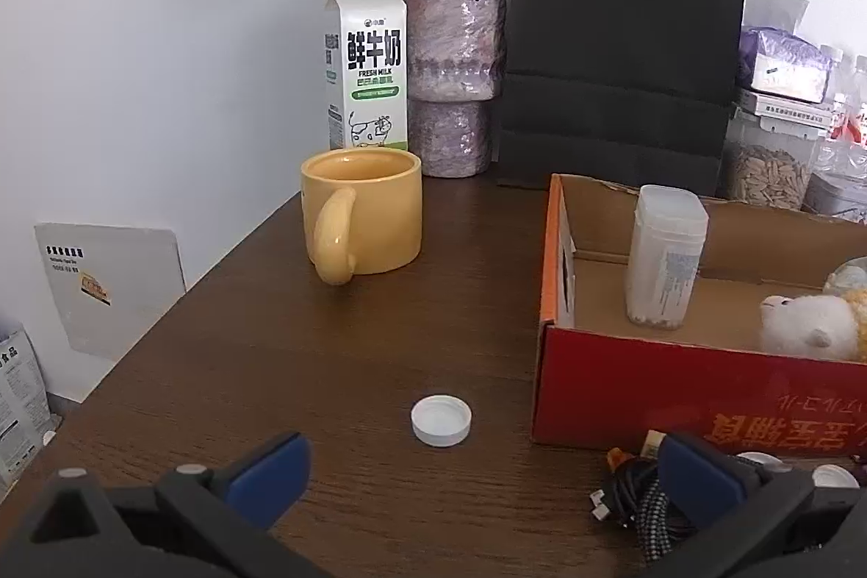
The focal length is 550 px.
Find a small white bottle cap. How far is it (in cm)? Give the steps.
Pixel: (441, 421)
Edge pixels: (411, 420), (471, 420)
Apparent size = 471 − 411 = 60 px
Real size ≈ 3.0 cm
Distance = focal length × real size / apparent size = 550 × 3.0 / 60 = 27.5 cm
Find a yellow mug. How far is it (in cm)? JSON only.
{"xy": [360, 195], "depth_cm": 38.1}
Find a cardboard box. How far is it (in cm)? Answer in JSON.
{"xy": [613, 379], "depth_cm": 24.0}
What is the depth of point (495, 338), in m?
0.353
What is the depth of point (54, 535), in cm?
6.4
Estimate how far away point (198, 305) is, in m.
0.366
